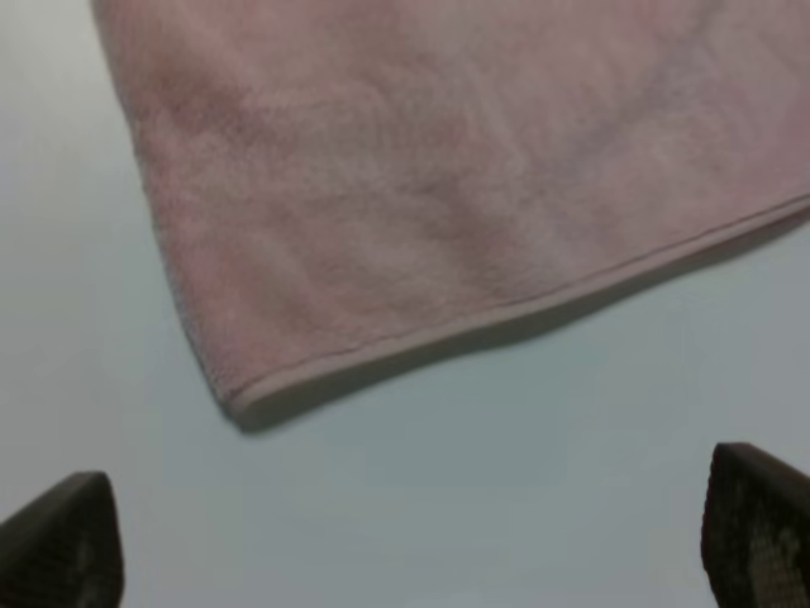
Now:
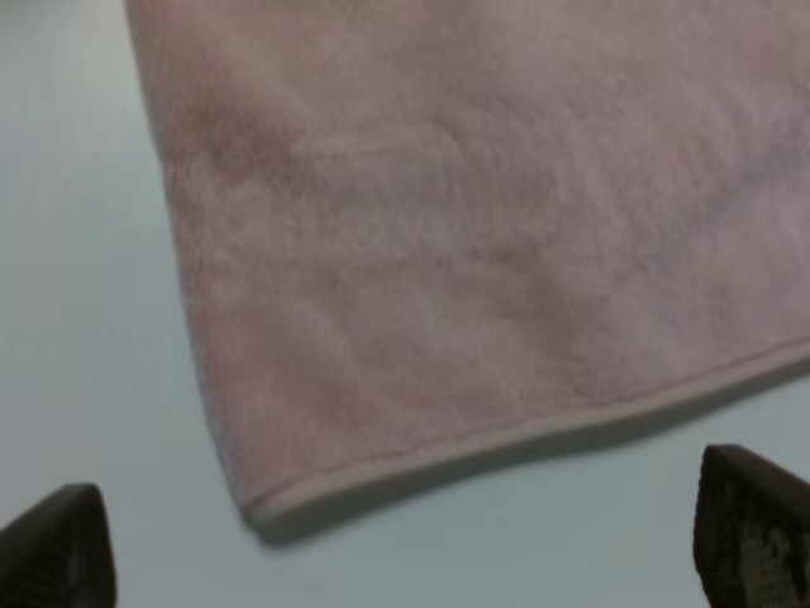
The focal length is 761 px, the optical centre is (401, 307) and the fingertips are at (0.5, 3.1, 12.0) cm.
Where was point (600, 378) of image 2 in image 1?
[511, 282]
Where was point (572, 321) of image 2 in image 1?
[486, 238]
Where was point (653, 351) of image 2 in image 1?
[553, 259]
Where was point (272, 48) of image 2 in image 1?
[219, 19]
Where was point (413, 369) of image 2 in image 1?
[357, 283]
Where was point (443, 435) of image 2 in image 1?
[385, 334]
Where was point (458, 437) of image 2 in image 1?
[398, 336]
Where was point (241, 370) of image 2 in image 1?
[212, 289]
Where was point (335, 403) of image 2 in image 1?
[294, 313]
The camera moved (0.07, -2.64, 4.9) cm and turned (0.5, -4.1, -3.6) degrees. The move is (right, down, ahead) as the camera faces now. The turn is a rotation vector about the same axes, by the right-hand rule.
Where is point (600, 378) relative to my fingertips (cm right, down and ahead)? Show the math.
In image 1: (511, 282)
Lens distortion: small
Without the rotation = (511, 282) rotated by (-0.5, 4.1, 3.6) degrees = (568, 297)
Shift in y = 297 - 378 = -81 px
Pixels from centre = 297 - 307 = -10 px
Depth = (focal length * move down - pixels from centre * move ahead) / shift = (761 * (-2.64) - (-10) * 4.9) / (-81) = (-2009.04 - (-49)) / (-81) = -1960.04 / (-81) = 24.2 cm
Right of the camera = (x - centre x) * depth / focal length = (600 - 401) * 24.2 / 761 = 6.3 cm
Down from the camera = (y - centre y) * depth / focal length = (378 - 307) * 24.2 / 761 = 2.3 cm
From the fingertips = (right, down, depth) - fingertips = (6.3, 2.3, 24.2) - (0.5, 3.1, 12.0) = (5.8, -0.8, 12.2) cm
Is that point where the fingertips would close? no
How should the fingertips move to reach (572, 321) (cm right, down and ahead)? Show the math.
In image 1: (486, 238)
Lens distortion: small
Without the rotation = (486, 238) rotated by (-0.5, 4.1, 3.6) degrees = (546, 251)
Shift in y = 251 - 321 = -70 px
Pixels from centre = 251 - 307 = -56 px
Depth = (focal length * move down - pixels from centre * move ahead) / shift = (761 * (-2.64) - (-56) * 4.9) / (-70) = (-2009.04 - (-274.4)) / (-70) = -1734.64 / (-70) = 24.8 cm
Right of the camera = (x - centre x) * depth / focal length = (572 - 401) * 24.8 / 761 = 5.6 cm
Down from the camera = (y - centre y) * depth / focal length = (321 - 307) * 24.8 / 761 = 0.5 cm
From the fingertips = (right, down, depth) - fingertips = (5.6, 0.5, 24.8) - (0.5, 3.1, 12.0) = (5.1, -2.6, 12.8) cm
Is that point where the fingertips would close? no
